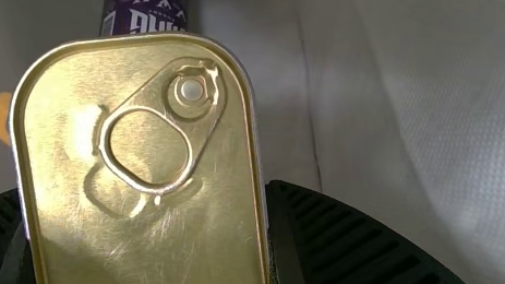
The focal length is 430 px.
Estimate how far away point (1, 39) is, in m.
0.284
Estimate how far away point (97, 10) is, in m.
0.305
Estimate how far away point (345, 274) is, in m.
0.080
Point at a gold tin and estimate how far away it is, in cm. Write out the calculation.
Location: (136, 156)
Edges: (32, 248), (264, 221)
Size in pixels = sqrt((264 - 32)^2 + (248 - 221)^2) = 234 px
True size ≈ 5.2 cm
Distance = focal length * true size / size in pixels = 430 * 5.2 / 234 = 9.6 cm
